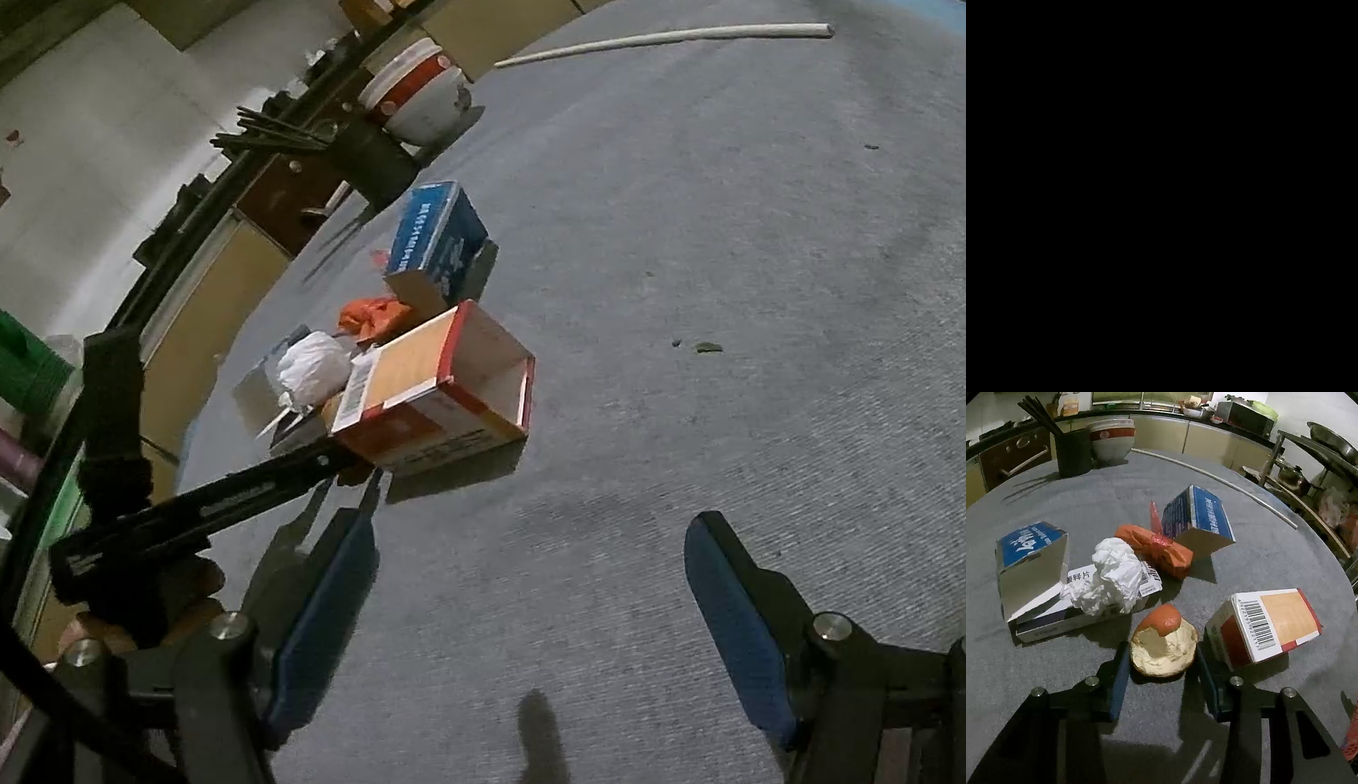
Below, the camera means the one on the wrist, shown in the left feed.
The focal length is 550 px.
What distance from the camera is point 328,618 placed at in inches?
3.49

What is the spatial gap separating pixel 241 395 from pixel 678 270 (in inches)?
11.90

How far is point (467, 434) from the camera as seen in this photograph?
231 mm

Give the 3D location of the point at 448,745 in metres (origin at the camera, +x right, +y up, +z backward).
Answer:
(-0.015, -0.127, -0.166)

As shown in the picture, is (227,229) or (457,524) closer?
(457,524)

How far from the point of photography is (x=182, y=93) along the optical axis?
134.7cm

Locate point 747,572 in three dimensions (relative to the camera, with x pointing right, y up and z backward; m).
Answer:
(0.046, -0.032, -0.084)

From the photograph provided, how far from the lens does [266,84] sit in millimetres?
1600

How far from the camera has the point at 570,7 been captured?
48.56 inches

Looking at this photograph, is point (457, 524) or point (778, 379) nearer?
point (778, 379)

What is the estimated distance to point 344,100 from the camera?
1.100 m

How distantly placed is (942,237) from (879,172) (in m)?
0.049

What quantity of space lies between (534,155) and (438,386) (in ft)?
0.882

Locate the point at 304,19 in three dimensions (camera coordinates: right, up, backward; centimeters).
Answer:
(-75.8, 149.1, -174.8)

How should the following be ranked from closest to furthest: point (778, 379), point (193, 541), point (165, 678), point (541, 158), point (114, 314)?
1. point (165, 678)
2. point (778, 379)
3. point (193, 541)
4. point (541, 158)
5. point (114, 314)

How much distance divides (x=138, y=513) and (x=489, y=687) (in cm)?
15.2

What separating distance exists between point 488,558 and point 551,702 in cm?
6.6

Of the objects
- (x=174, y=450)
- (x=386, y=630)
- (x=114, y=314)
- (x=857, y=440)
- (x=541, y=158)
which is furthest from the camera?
(x=114, y=314)

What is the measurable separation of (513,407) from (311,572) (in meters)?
0.147

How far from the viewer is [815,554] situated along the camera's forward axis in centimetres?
12.2

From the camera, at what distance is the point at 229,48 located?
148.6 cm

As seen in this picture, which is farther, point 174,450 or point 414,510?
point 174,450

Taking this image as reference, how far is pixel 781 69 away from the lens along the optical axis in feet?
0.809
